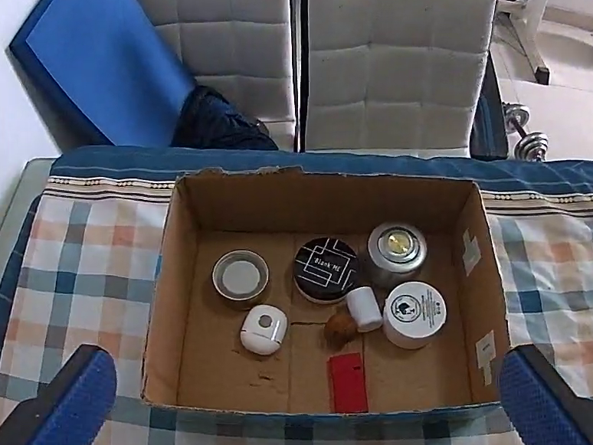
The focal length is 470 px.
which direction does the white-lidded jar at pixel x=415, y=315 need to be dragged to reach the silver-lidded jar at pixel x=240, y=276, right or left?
Left.
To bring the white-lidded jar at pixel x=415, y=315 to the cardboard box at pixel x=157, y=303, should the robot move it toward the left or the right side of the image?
Left.
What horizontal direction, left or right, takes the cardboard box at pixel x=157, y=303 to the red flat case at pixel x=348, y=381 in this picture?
Right.
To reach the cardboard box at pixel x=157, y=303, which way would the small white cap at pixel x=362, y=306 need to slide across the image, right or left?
Left.
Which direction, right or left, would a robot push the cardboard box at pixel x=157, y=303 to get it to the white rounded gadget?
Right.
